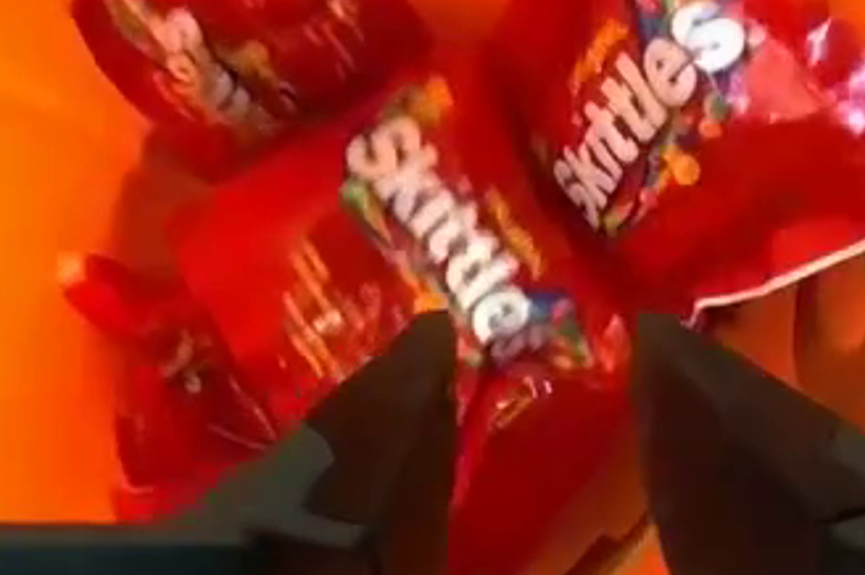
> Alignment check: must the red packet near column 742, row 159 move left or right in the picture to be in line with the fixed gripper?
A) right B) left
B
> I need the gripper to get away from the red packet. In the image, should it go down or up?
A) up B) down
B
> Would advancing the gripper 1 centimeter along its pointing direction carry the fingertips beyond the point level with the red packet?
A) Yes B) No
B
